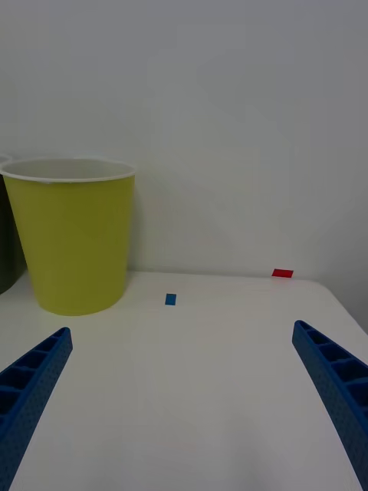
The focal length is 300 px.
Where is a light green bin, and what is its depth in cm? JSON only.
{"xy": [75, 237], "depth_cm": 44.5}
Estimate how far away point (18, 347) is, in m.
0.435
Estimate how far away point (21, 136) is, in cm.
57.2
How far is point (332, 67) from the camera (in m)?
0.456
